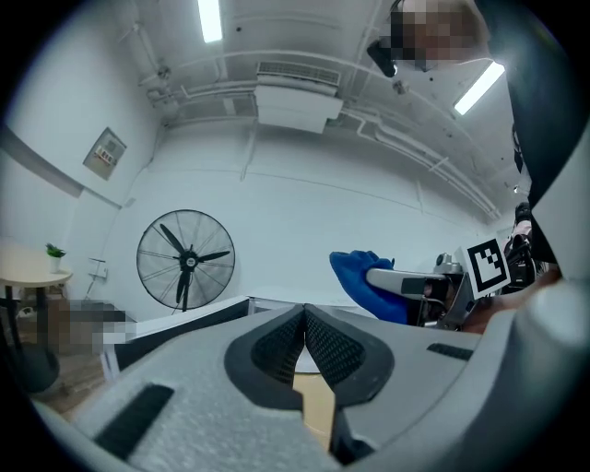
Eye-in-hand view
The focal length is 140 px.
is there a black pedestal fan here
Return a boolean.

True

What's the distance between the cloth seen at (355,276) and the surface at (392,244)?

5.7 feet

